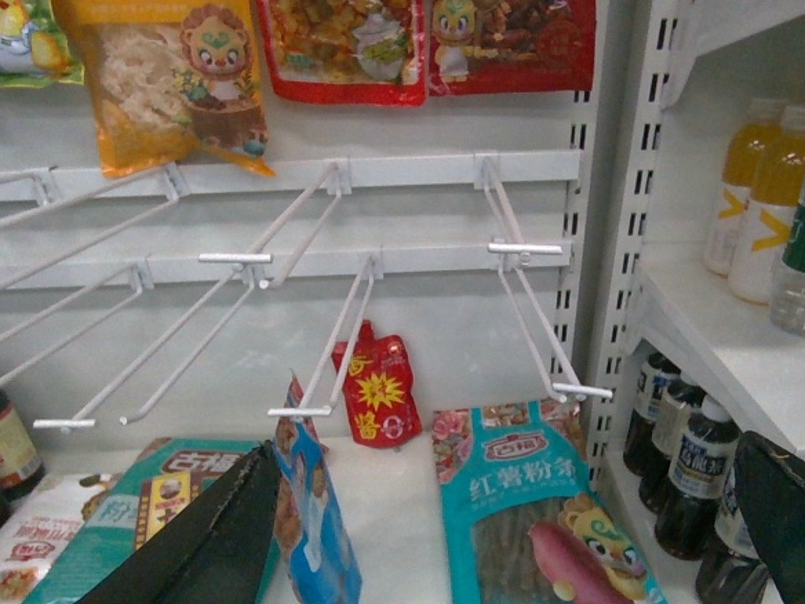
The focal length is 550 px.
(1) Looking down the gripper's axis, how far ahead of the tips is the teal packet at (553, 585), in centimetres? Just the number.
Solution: 24
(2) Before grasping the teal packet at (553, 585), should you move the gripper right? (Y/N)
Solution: Y
